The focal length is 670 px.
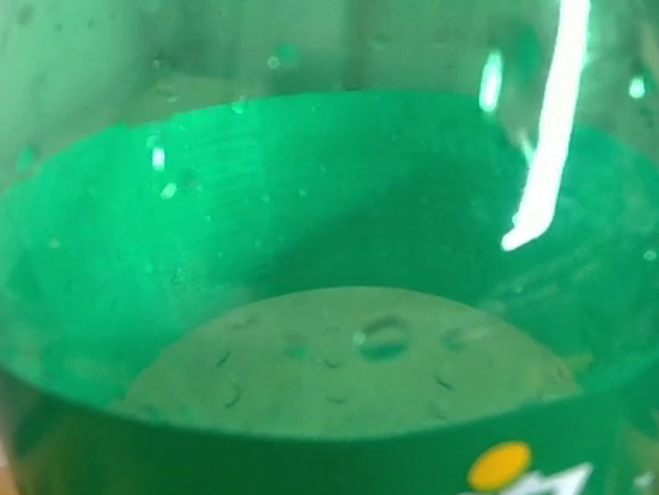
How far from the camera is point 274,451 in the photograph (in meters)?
0.032

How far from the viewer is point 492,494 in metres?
0.033

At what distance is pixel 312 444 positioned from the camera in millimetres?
31

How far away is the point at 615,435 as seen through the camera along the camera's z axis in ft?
0.116

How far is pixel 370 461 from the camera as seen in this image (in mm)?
31

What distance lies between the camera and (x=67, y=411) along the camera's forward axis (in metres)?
0.035

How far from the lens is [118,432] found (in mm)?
33
